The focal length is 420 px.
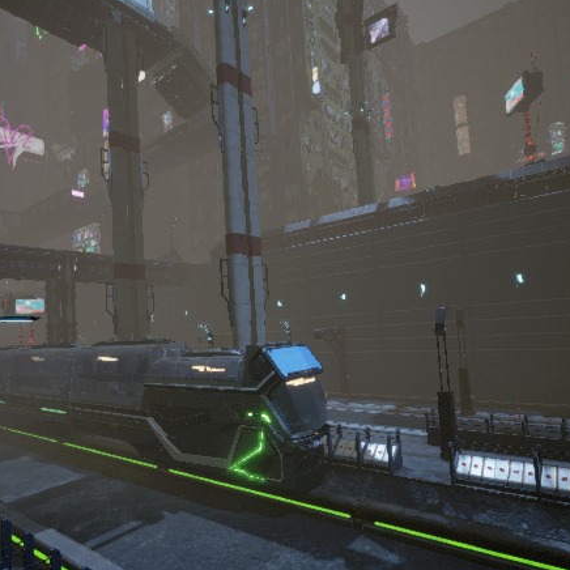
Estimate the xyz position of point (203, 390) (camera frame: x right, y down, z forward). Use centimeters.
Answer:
(-309, 395, 1541)

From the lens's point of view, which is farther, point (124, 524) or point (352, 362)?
point (352, 362)

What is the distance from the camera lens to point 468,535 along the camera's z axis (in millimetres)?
10987

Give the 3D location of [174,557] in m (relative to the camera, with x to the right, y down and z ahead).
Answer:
(-3.19, 7.83, 11.61)

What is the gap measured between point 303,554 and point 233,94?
68.7ft

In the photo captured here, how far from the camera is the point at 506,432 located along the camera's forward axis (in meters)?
18.8

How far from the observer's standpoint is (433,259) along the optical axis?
1122 inches

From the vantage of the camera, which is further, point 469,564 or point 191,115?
point 191,115

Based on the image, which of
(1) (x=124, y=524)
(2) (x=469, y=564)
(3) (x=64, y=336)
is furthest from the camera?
(3) (x=64, y=336)

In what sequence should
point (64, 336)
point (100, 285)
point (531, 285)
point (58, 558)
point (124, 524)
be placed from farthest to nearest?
point (100, 285) → point (64, 336) → point (531, 285) → point (124, 524) → point (58, 558)

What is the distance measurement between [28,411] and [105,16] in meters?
28.6

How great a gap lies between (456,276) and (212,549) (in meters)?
22.1

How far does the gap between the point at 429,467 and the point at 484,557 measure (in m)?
4.19

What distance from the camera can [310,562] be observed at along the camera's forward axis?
11.1 metres

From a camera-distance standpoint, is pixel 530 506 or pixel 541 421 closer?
pixel 530 506

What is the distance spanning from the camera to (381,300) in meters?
30.5

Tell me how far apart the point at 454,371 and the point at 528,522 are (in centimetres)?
1629

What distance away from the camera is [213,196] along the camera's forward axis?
5730cm

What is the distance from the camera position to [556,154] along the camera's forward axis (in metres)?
72.7

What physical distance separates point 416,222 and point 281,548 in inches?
896

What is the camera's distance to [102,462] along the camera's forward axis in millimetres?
20935

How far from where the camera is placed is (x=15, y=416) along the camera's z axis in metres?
25.6

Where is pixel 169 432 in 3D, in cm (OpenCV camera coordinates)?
(-474, 600, 1664)
